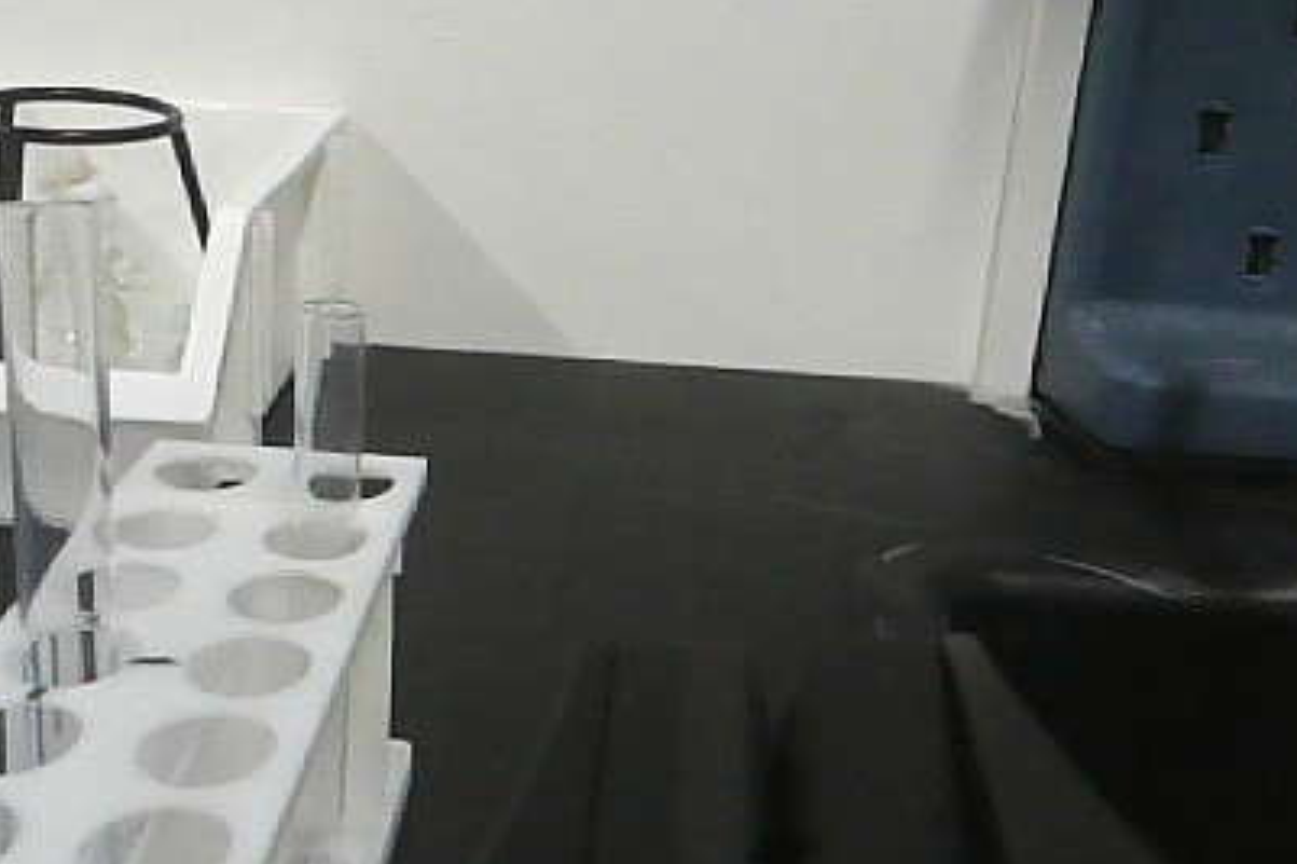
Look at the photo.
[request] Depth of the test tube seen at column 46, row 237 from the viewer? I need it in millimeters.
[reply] approx. 289 mm
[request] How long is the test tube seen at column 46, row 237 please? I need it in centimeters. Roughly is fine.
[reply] approx. 9 cm
